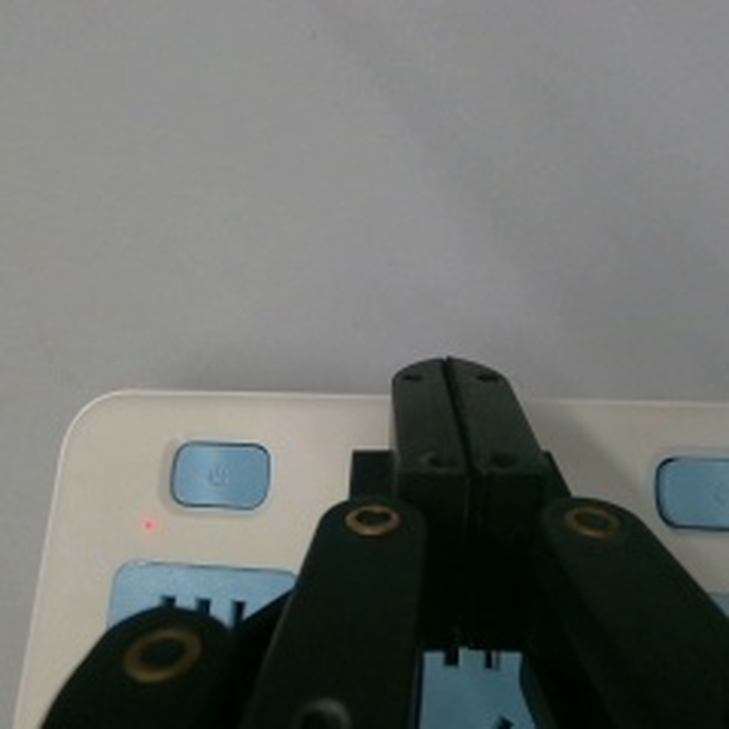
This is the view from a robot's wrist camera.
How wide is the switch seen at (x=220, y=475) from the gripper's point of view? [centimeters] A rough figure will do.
1
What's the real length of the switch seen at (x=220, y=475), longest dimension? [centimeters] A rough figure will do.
2
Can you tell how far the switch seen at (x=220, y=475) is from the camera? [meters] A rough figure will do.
0.12
